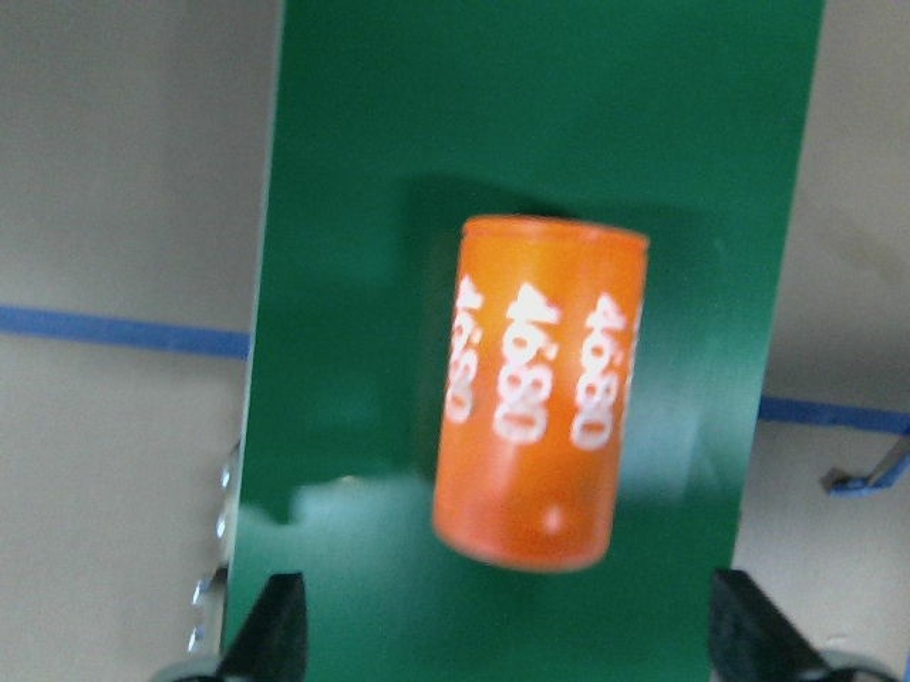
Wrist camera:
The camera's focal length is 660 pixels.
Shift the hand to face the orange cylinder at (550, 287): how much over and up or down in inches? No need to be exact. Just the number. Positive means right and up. [+0, +3]
